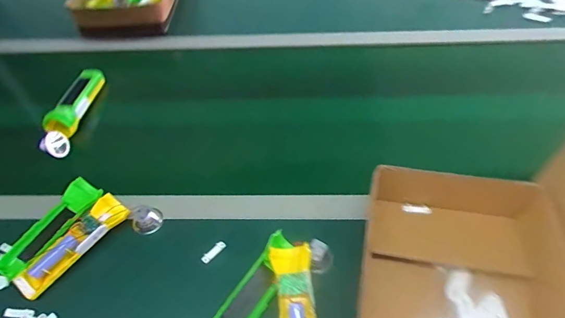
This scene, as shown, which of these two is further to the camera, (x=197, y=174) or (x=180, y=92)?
(x=197, y=174)

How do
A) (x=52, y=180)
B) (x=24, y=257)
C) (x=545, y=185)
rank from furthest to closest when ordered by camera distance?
1. (x=52, y=180)
2. (x=24, y=257)
3. (x=545, y=185)

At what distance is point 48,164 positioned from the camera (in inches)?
34.64

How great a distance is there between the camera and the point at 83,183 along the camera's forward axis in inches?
22.95

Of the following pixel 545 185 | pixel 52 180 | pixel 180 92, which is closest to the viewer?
pixel 545 185

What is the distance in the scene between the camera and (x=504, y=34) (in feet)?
2.729

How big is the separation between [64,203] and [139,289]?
180 mm

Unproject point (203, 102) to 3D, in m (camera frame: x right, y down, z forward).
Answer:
(-0.181, -0.128, 0.837)

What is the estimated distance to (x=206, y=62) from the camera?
0.830m

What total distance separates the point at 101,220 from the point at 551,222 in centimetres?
59.1

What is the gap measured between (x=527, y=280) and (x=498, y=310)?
0.167 ft

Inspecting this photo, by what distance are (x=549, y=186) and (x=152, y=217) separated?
0.539m

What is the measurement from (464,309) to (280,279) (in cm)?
23.2

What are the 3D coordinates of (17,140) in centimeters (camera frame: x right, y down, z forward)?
(-58.1, -4.1, 80.1)

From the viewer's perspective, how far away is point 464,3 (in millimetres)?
977

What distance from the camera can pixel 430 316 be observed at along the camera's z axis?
1.493 ft

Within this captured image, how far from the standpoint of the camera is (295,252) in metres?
0.489

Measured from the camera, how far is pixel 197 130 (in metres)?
0.859

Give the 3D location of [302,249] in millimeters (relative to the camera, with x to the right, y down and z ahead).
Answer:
(27, 121, 488)

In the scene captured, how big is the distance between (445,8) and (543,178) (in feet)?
2.241

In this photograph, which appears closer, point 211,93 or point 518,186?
point 518,186

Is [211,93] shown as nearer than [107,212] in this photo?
No

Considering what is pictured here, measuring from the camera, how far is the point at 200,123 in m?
0.847
